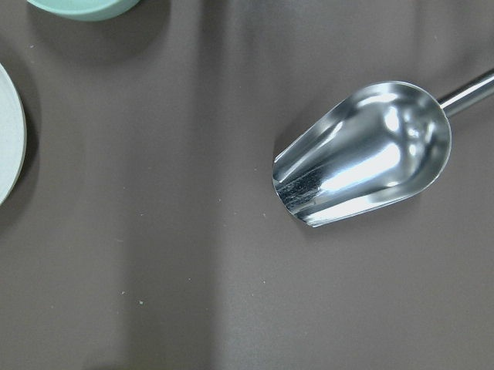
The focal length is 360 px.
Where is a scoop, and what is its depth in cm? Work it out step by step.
Position in the image: (363, 154)
Edges: (368, 86), (408, 196)
Apparent size = √((408 − 368)² + (196 − 86)²) = 117 px
Physical size ≈ 9.5 cm
Depth = focal length × physical size / apparent size = 360 × 9.5 / 117 = 29.2 cm
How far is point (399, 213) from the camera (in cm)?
32.5
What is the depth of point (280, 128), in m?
0.327
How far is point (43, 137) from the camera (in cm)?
33.4
